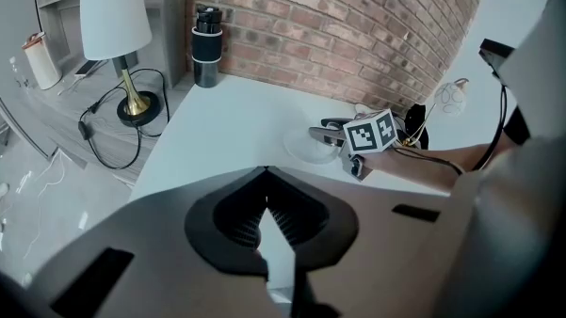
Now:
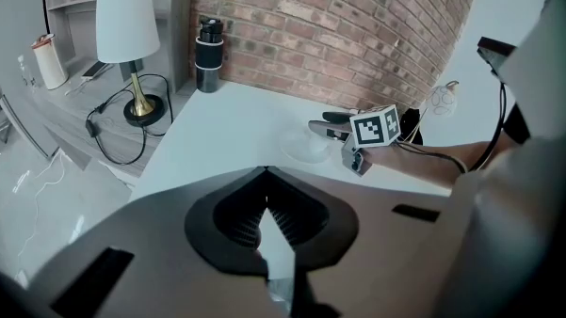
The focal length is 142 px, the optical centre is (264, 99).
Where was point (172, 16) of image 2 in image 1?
[166, 5]
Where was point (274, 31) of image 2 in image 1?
[278, 20]
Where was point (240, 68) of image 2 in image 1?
[241, 60]
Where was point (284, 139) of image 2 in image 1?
[289, 138]
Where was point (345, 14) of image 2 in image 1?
[354, 3]
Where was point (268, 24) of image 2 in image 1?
[272, 13]
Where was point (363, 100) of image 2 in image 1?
[370, 94]
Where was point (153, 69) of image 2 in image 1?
[149, 63]
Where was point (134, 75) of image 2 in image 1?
[125, 72]
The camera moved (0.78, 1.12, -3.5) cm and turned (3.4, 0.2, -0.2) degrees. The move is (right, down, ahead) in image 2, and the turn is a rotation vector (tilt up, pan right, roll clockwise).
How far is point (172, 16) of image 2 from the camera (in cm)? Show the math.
Same point in image 1: (166, 5)
Lens distortion: too large to triangulate
Depth ≈ 34.3 cm
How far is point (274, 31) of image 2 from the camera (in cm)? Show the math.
Same point in image 1: (278, 20)
Lens distortion: too large to triangulate
Depth ≈ 48.9 cm
